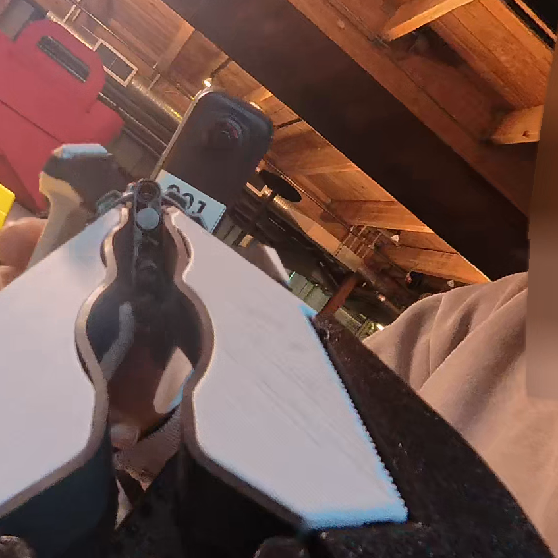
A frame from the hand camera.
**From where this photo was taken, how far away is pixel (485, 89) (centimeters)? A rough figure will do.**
454 cm.

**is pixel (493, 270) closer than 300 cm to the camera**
No.

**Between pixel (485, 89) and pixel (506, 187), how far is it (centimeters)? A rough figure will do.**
79 cm.

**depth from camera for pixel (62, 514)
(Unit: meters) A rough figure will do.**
0.06 m.

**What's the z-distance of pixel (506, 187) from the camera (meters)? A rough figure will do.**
4.72 m.

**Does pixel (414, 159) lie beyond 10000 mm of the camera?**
No.

